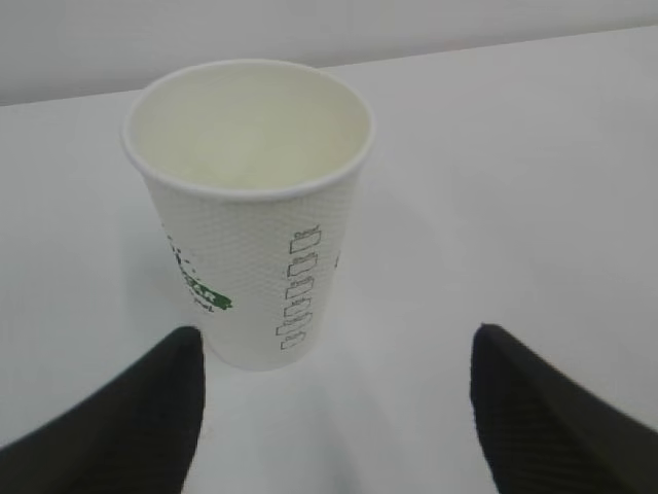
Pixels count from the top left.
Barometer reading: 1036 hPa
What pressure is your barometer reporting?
1036 hPa
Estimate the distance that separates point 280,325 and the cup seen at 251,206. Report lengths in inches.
3.0 in.
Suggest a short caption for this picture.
Paper cup on a white table
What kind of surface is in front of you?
A plain white tabletop
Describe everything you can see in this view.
A white paper cup with a ribbed side stands upright on a plain white surface. It has a green marking and a column of small dark outlined shapes printed on it. Two dark, blurry gripper fingers reach in from the bottom corners.
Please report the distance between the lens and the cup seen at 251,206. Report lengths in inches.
5.8 in.
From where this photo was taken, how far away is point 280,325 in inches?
8.1 in.
